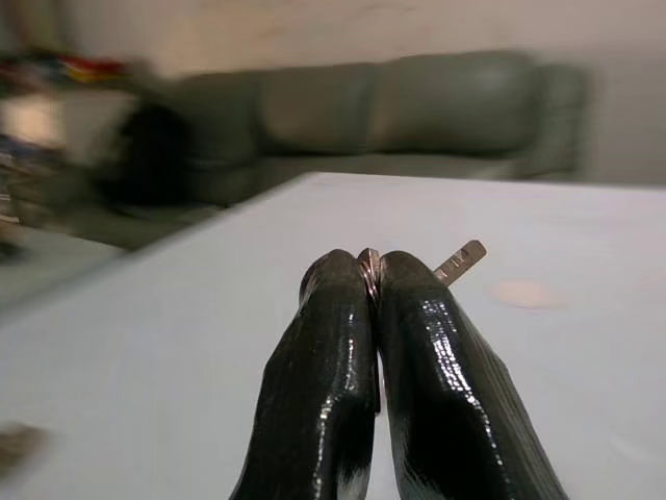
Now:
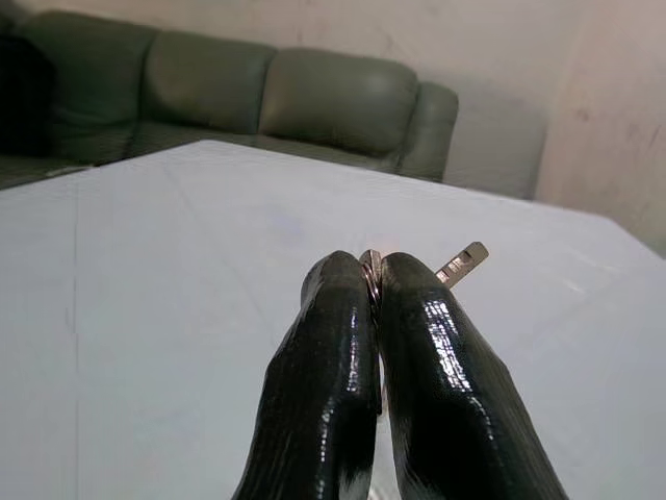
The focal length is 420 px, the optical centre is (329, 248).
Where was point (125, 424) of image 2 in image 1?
out of view
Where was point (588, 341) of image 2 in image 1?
out of view
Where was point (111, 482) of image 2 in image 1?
out of view
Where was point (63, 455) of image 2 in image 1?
out of view
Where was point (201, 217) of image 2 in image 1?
[301, 267]
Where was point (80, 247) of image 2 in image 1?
[177, 320]
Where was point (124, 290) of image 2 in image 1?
[212, 375]
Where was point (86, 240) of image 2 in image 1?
[185, 309]
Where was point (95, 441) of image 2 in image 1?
out of view
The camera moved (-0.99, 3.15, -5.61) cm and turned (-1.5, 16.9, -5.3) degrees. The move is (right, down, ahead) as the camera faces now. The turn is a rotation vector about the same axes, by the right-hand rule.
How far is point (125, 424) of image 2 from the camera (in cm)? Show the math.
Same point in image 1: out of view, so can't triangulate
Estimated depth ~ 17.6 cm
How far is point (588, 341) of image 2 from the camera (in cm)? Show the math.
Same point in image 1: out of view, so can't triangulate
Estimated depth ~ 30.7 cm
